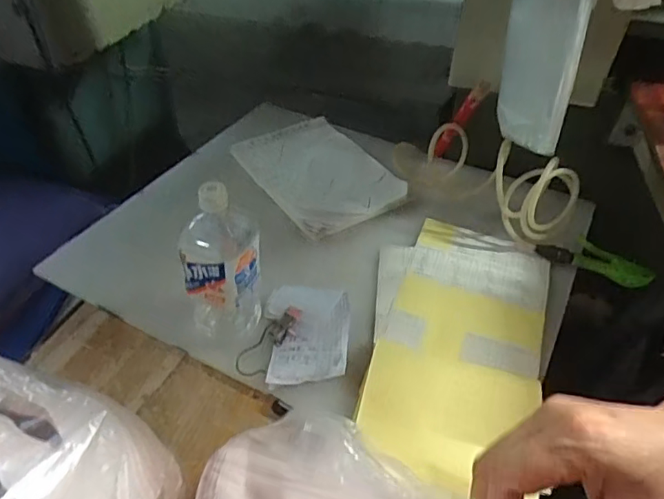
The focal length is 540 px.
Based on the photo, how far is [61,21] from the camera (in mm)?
1005

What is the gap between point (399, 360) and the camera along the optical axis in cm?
65.0

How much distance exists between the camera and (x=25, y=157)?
117.9cm

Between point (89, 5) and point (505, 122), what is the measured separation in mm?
799

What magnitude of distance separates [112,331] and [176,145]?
40.58 inches

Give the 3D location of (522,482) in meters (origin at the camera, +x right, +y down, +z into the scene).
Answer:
(0.086, 0.105, 0.246)

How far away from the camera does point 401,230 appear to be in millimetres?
856

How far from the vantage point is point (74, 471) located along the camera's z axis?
1.511 feet

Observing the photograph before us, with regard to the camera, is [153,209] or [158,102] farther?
[158,102]

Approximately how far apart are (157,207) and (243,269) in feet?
0.777

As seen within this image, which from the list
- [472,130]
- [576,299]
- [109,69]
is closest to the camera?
[472,130]

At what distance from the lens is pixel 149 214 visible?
75.5 centimetres

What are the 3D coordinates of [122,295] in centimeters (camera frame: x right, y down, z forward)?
(-27.8, 6.1, 71.8)

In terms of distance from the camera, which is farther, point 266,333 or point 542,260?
point 542,260

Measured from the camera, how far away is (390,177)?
0.932 metres

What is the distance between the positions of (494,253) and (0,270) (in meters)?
1.020

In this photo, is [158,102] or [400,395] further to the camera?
[158,102]

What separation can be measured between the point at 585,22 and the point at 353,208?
15.93 inches

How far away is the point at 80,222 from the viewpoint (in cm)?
127.4

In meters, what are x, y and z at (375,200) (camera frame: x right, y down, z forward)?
(0.071, -0.080, 0.881)

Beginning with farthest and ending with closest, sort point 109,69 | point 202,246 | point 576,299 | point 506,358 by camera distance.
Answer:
point 109,69 > point 576,299 > point 506,358 > point 202,246

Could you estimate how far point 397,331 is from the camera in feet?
2.236

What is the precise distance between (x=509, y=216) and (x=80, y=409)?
60.8cm
